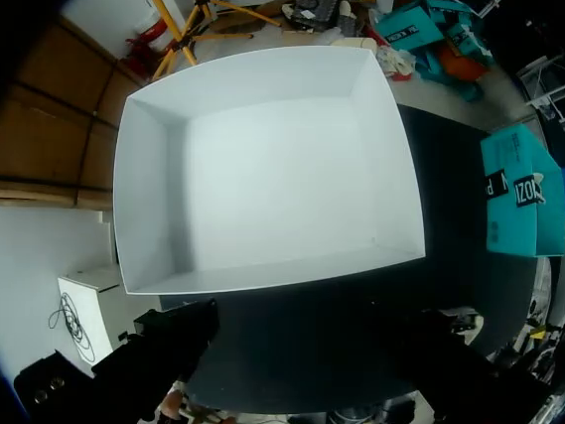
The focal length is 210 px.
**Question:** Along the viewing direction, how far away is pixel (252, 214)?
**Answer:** 34.6 centimeters

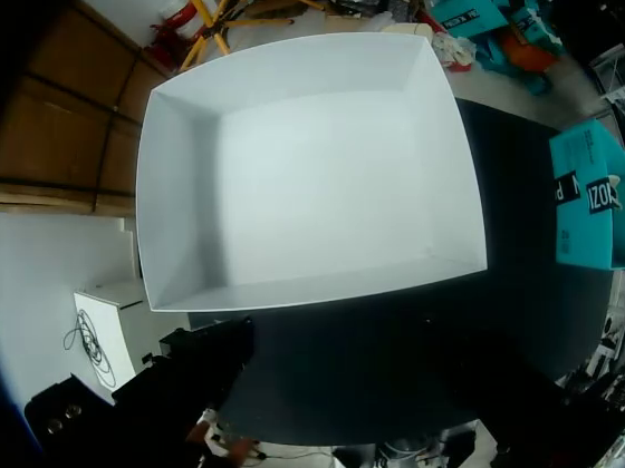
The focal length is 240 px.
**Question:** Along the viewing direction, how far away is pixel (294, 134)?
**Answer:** 34.7 centimeters

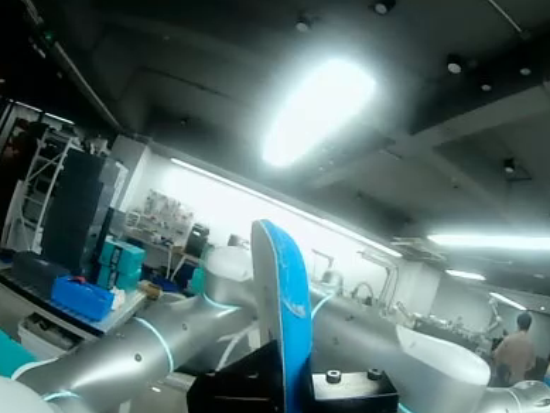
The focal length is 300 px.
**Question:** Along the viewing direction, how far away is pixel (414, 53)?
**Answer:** 159.5 centimeters

